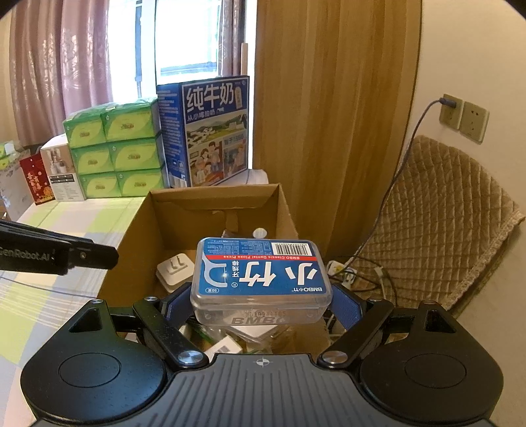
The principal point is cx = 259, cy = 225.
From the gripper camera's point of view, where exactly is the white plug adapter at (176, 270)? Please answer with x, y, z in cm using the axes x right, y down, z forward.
-13.1, 6.5, 35.7

